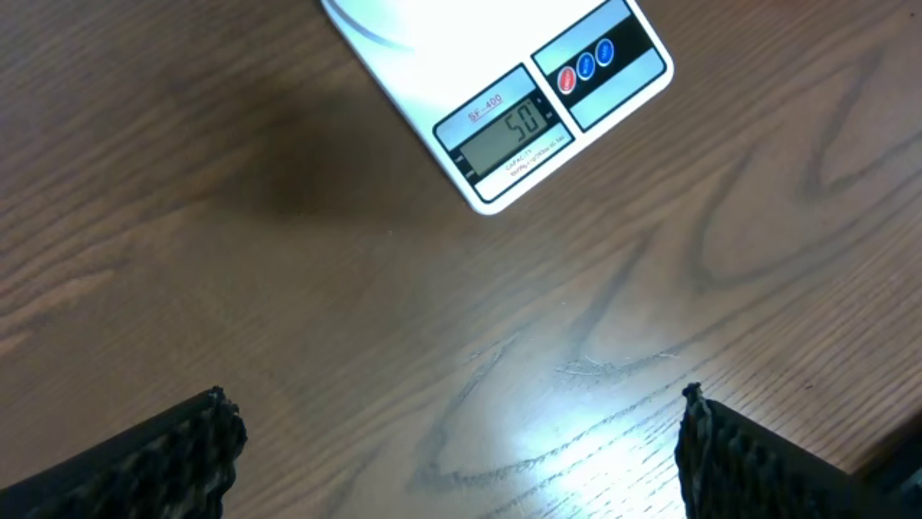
(1) From the hand camera, give the scale located at x=513, y=77's vertical offset from the gripper centerline. Answer in mm. Roughly is fine. Reply in plain English.
Solution: Just 48 mm up.
(2) Along the gripper's pointing direction, how far is the fingertip plane from the scale located at x=513, y=77? Answer in mm. Roughly is fine. Reply in plain English.
Solution: 220 mm more.
(3) Is it a move to the right to line the TCP up with the scale located at x=513, y=77? Return a boolean.
Solution: True
